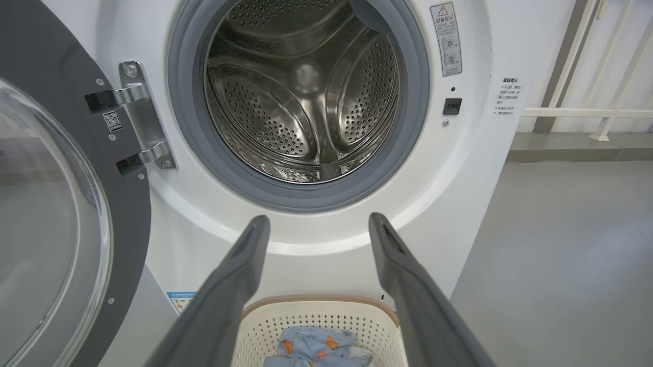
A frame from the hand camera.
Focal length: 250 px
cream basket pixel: [316, 318]
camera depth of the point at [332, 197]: 40.6 cm
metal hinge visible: Yes
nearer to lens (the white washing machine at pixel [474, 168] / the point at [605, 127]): The white washing machine at pixel [474, 168]
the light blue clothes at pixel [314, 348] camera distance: 44.2 cm
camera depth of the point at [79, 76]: 22.2 cm
